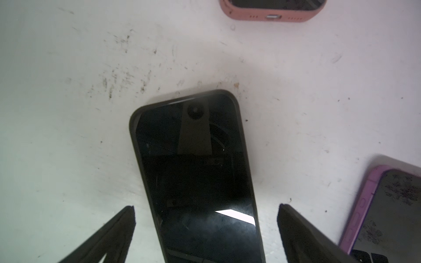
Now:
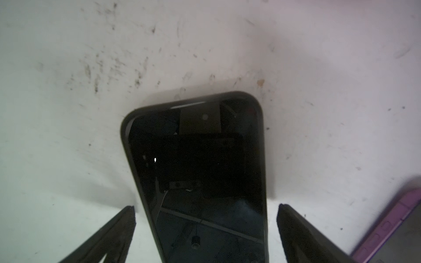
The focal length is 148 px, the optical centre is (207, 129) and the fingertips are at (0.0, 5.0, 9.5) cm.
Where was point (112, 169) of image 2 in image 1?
[119, 163]
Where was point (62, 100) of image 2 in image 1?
[82, 106]
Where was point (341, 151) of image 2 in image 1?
[309, 136]
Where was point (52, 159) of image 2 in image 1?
[67, 156]
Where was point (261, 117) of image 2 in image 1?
[238, 108]
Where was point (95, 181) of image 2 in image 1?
[103, 175]
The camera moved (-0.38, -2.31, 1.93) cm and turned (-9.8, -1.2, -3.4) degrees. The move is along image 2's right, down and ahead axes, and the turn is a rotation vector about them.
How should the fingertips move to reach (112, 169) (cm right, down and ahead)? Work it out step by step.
Match in image 1: (119, 163)
Lens distortion: small
Without the rotation = (119, 163) rotated by (9.8, 1.2, 3.4) degrees = (124, 132)
Parallax in y = 132 - 169 = -37 px
Pixels from centre = 132 - 129 = 3 px
Depth = (focal length × move down - pixels from centre × move ahead) / parallax = (148 × (-2.31) - 3 × 1.93) / (-37) = (-341.88 - 5.79) / (-37) = -347.67 / (-37) = 9.4 cm
Right of the camera ≈ -6.1 cm
Down from the camera ≈ 2.4 cm
From the fingertips = (right, down, depth) - fingertips = (-6.1, 2.4, 9.4) - (0.0, 5.0, 9.5) = (-6.1, -2.6, -0.1) cm
Between the fingers? no
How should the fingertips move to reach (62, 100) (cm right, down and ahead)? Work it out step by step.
Match in image 1: (82, 106)
Lens distortion: small
Without the rotation = (82, 106) rotated by (9.8, 1.2, 3.4) degrees = (84, 72)
Parallax in y = 72 - 100 = -28 px
Pixels from centre = 72 - 129 = -57 px
Depth = (focal length × move down - pixels from centre × move ahead) / parallax = (148 × (-2.31) - (-57) × 1.93) / (-28) = (-341.88 - (-110.01)) / (-28) = -231.87 / (-28) = 8.3 cm
Right of the camera = (x - centre x) × depth / focal length = (62 - 207) × 8.3 / 148 = -8.1 cm
Down from the camera = (y - centre y) × depth / focal length = (100 - 129) × 8.3 / 148 = -1.6 cm
From the fingertips = (right, down, depth) - fingertips = (-8.1, -1.6, 8.3) - (0.0, 5.0, 9.5) = (-8.1, -6.6, -1.2) cm
Between the fingers? no
